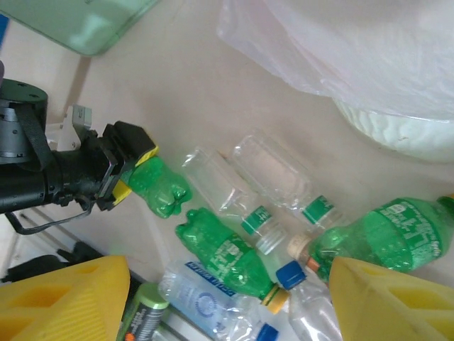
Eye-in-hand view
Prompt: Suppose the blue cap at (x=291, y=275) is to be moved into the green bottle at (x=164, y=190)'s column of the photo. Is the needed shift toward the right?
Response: No.

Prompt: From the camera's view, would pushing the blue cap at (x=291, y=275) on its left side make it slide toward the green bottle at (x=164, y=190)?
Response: No.

